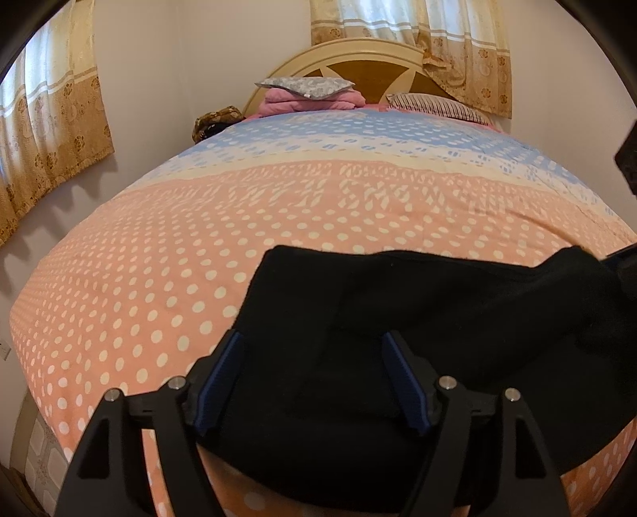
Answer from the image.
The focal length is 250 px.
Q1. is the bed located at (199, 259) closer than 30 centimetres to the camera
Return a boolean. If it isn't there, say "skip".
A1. true

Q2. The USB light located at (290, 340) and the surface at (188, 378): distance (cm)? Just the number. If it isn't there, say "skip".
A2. skip

